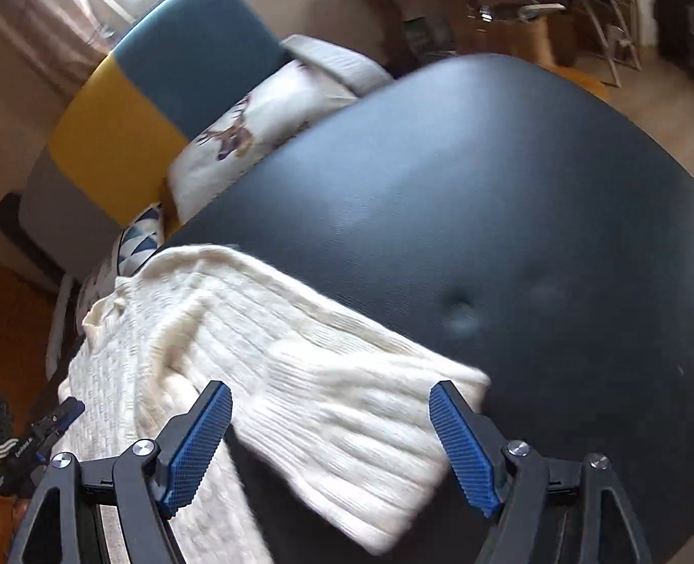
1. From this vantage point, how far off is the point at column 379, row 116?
About 30.7 cm.
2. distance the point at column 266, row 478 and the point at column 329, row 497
About 5.4 cm.
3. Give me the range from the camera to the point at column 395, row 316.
About 20.0 cm.
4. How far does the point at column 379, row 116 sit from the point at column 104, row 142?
About 84.2 cm.
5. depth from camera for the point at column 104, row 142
About 64.1 cm.
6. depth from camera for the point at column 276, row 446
About 17.5 cm.
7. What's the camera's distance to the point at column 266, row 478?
About 17.6 cm.
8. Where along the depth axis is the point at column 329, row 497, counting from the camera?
About 14.6 cm.
